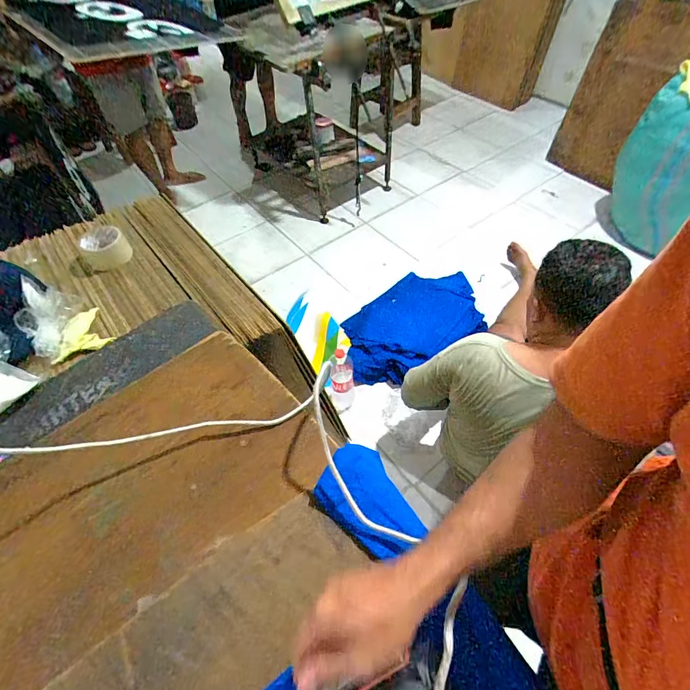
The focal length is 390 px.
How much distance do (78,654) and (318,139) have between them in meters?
2.125

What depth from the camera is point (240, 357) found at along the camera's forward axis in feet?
2.118

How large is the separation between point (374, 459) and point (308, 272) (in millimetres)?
1450

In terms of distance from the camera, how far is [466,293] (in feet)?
5.705

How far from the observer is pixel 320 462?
0.544 m

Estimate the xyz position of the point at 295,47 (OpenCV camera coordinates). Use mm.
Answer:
(-197, -1193, 1548)

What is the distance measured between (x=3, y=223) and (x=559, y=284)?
6.519 ft

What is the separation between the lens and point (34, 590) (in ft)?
1.603

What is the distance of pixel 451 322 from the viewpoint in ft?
5.394

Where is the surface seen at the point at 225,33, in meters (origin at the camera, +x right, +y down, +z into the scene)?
(-0.494, -1.290, 1.602)

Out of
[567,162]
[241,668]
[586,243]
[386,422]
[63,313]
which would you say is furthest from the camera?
[567,162]

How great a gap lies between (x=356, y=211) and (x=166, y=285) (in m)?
1.568

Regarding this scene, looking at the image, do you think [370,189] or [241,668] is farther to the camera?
[370,189]

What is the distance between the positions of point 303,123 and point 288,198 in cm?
50.8

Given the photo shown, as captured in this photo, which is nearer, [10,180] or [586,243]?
[586,243]

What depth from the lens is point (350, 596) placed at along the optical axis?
344 millimetres

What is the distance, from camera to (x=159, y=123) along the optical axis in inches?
78.99

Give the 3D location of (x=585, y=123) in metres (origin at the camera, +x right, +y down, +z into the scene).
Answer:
(1.326, -1.223, 2.130)

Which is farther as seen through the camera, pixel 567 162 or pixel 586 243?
pixel 567 162

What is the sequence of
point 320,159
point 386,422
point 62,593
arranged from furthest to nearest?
point 320,159 → point 386,422 → point 62,593

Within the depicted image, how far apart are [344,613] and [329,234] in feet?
6.515

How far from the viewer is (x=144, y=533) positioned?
1.694ft

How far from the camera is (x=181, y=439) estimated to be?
1.884 feet
